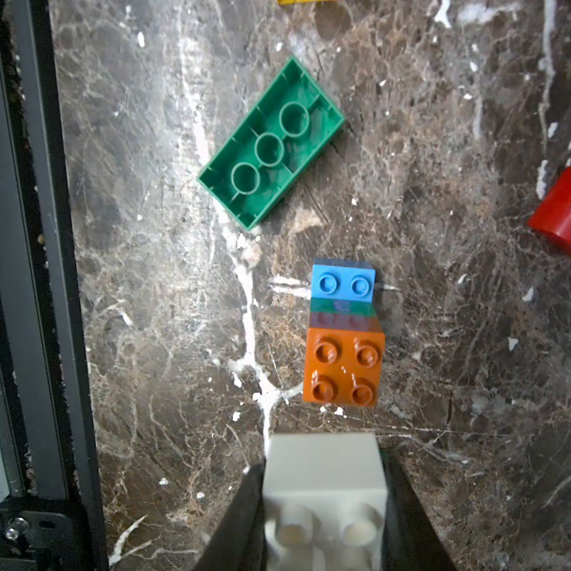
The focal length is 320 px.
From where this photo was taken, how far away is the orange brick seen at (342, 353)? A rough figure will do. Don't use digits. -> Thirteen centimetres
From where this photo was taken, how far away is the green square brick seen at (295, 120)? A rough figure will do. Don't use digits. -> Fourteen centimetres
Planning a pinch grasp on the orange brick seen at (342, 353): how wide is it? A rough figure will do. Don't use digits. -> Three centimetres
